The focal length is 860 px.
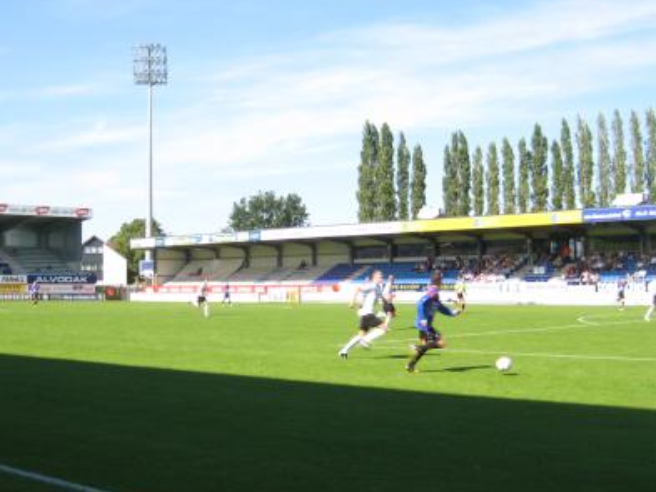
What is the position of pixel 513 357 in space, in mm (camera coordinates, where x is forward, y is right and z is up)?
(20162, 4323, -2619)

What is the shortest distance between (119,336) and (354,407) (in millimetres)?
17686

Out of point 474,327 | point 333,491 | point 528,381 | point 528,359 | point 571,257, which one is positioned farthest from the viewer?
point 571,257

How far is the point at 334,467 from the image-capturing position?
28.2 feet

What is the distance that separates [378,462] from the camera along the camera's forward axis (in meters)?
8.85

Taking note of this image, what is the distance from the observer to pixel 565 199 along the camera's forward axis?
79832 millimetres

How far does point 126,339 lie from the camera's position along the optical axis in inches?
1068

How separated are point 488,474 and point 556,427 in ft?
9.49

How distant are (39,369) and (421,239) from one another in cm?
6052

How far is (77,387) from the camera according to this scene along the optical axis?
15.1 m

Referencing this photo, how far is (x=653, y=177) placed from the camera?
7755 centimetres

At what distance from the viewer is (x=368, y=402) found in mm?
13198

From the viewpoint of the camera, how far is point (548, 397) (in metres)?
13.6

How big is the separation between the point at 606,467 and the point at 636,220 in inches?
2159

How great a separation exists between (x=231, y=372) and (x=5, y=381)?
4.34 metres

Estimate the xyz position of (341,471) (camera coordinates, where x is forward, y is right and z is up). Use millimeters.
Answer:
(8464, 132, -2234)

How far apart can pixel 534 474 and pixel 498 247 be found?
65043 millimetres

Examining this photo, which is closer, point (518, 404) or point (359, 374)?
point (518, 404)

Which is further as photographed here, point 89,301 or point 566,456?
point 89,301

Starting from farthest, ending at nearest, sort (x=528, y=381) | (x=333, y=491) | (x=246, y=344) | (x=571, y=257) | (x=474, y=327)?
(x=571, y=257), (x=474, y=327), (x=246, y=344), (x=528, y=381), (x=333, y=491)

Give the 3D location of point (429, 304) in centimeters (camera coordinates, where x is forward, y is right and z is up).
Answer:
(1731, 204, -118)

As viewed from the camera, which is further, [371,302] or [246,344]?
[246,344]

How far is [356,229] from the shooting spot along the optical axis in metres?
74.0
